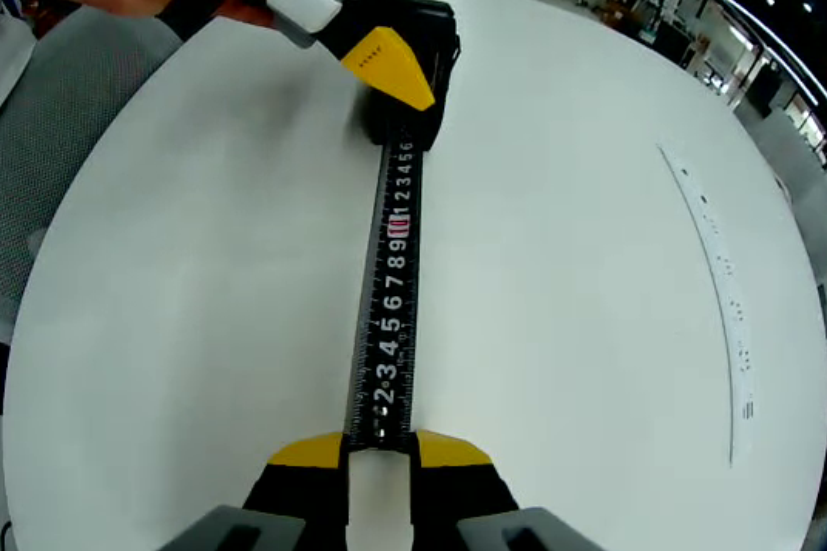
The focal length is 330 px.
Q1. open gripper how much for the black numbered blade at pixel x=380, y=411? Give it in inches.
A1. 0.9 inches or so.

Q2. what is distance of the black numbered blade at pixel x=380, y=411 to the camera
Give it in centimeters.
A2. 11.3 centimeters from the camera.

